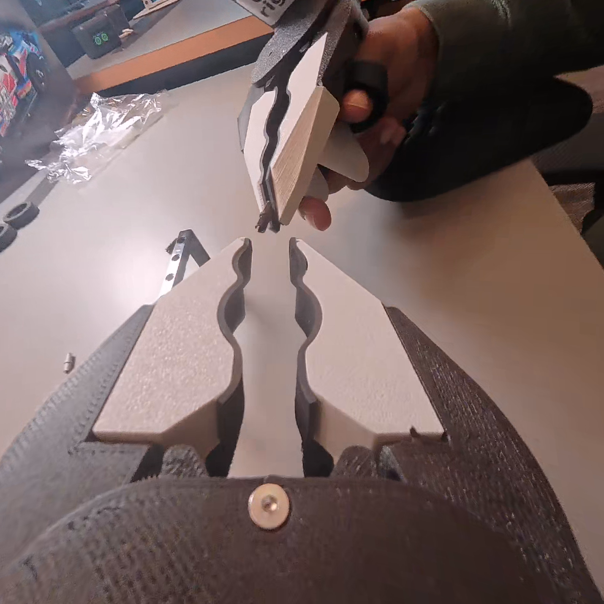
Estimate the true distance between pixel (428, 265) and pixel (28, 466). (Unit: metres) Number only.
0.22

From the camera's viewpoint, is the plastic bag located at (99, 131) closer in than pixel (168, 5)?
yes

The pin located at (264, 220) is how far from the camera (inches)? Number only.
6

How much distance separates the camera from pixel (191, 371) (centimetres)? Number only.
8

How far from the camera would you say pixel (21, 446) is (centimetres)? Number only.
6

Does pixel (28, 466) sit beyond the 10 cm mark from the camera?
no

